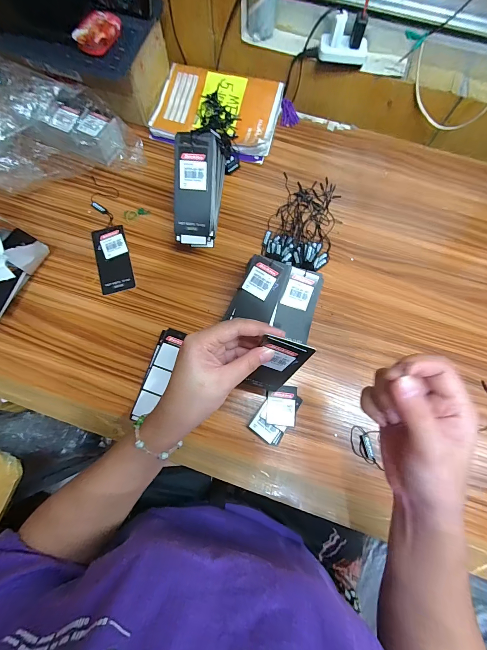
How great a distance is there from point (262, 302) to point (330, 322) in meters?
0.11

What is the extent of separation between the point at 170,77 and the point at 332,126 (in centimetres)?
29.9

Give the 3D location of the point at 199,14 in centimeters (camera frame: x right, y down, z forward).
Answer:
(-7.0, -48.7, 44.9)

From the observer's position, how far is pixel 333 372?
394 millimetres

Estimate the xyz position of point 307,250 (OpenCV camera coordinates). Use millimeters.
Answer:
(96, -111, 430)

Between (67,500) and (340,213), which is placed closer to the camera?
(67,500)

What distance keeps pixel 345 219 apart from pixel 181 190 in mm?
257

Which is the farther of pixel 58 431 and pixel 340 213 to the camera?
pixel 58 431

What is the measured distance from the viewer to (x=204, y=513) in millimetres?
378

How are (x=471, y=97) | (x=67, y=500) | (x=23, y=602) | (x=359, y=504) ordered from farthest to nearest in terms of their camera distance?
(x=471, y=97)
(x=359, y=504)
(x=67, y=500)
(x=23, y=602)

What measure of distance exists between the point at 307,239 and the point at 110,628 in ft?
1.49

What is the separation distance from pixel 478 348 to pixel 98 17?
69.7 centimetres

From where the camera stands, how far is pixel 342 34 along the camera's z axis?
0.42 metres

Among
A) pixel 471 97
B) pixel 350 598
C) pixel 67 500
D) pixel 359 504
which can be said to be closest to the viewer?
pixel 67 500

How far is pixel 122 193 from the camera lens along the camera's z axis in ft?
1.54

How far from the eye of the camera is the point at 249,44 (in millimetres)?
469

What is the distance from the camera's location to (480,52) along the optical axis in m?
0.44

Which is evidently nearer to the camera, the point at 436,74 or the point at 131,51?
the point at 131,51

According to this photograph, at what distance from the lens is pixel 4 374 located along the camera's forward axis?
0.38 m

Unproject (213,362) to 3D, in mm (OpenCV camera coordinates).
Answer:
(-26, 33, 248)

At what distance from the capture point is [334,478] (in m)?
0.36

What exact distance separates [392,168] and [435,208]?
3.84 inches

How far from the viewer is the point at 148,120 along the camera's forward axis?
489 millimetres
